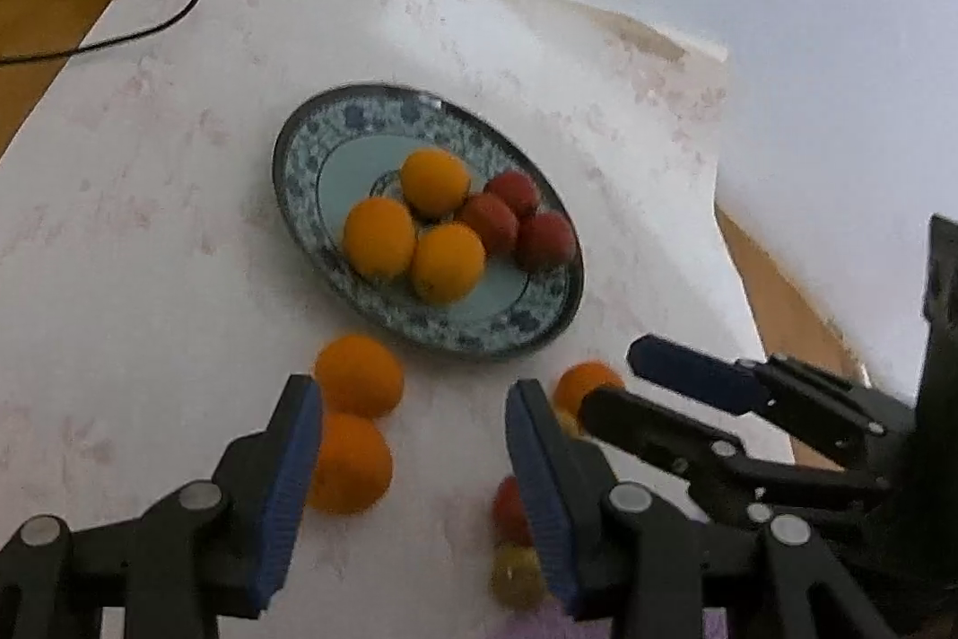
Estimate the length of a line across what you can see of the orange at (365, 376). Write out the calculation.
Real span ≈ 3.4 cm
Endpoints: (313, 365), (403, 384)
Apparent span = √((403 − 313)² + (384 − 365)²) = 92 px
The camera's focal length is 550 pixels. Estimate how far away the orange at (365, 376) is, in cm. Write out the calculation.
Depth = focal length × real span / apparent span = 550 × 3.4 / 92 = 20.3 cm
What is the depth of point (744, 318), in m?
0.397
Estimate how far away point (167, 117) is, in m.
0.255
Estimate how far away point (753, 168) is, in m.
0.460
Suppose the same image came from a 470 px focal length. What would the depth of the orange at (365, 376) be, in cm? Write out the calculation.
Depth = focal length × real span / apparent span = 470 × 3.4 / 92 = 17.4 cm
